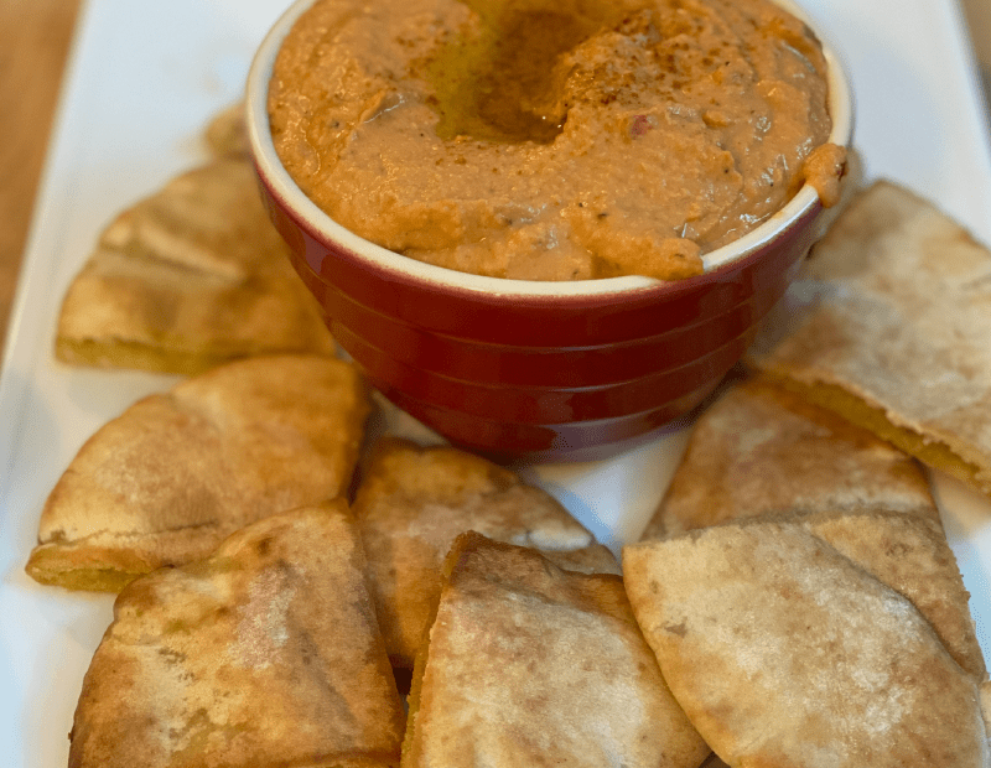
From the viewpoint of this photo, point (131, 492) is 10.6 inches away.
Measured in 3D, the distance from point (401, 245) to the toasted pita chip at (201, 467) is 2.5 inches.
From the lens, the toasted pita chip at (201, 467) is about 10.8 inches away.
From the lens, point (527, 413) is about 10.5 inches away.
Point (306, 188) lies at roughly 9.9 inches from the camera.
